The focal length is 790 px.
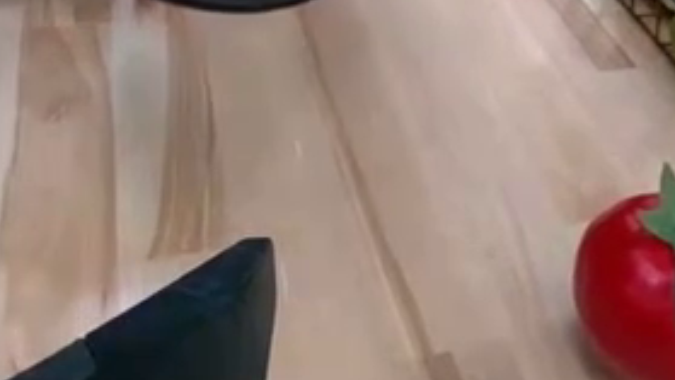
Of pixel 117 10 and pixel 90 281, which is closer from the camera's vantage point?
pixel 90 281

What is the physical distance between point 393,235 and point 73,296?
0.394 ft

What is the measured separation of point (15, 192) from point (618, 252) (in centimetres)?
23.5

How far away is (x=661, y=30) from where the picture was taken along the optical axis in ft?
1.397

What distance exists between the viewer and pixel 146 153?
0.350 metres

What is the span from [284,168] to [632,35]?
0.216m

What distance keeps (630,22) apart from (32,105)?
31.4 centimetres

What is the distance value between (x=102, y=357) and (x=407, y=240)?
0.806 ft

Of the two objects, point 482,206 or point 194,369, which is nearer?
point 194,369

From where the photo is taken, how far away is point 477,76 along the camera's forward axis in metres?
0.392

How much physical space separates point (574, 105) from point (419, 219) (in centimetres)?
11.2

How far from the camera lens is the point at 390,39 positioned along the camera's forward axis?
0.413 metres

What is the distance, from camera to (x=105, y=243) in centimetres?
31.4

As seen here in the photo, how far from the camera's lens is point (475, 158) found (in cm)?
35.0

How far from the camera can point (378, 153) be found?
352mm

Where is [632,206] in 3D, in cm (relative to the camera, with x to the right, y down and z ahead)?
(9.7, 0.6, 25.1)

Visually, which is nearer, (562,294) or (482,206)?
(562,294)

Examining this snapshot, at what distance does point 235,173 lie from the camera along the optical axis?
0.342 m

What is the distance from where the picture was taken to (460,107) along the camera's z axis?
375 millimetres

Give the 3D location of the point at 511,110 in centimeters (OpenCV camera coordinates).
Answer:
(8.4, -3.9, 37.4)

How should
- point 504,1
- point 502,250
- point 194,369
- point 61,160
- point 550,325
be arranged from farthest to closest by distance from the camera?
point 504,1 > point 61,160 > point 502,250 > point 550,325 > point 194,369

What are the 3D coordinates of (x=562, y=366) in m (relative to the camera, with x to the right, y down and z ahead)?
(0.079, 0.062, 0.274)

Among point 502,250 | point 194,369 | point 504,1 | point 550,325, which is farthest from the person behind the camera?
point 504,1
